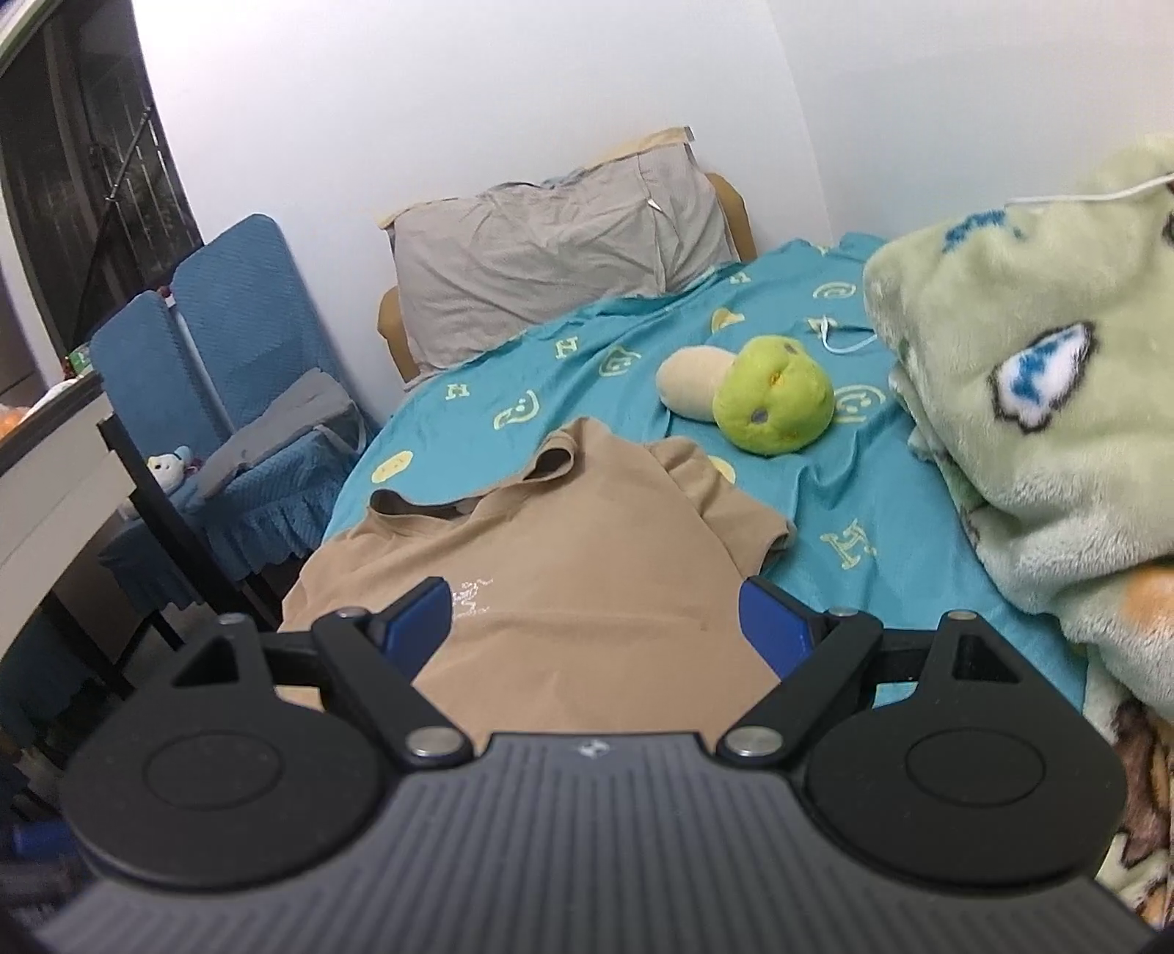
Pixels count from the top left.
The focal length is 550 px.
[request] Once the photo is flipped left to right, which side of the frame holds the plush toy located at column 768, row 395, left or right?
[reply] left
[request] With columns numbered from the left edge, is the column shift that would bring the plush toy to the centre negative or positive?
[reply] negative
